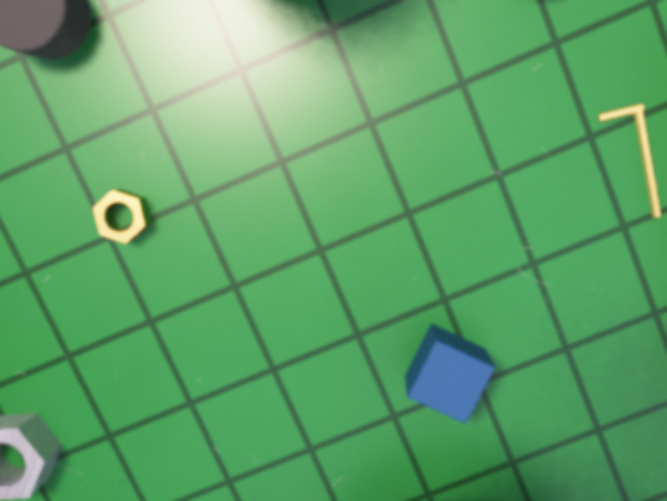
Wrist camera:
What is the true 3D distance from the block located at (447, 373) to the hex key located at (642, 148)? Around 0.123 meters, point to point.
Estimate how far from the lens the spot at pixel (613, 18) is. Estimated at 0.263 meters.
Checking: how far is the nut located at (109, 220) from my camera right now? Roughly 0.285 meters.
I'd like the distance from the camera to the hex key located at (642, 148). 0.267 meters from the camera.
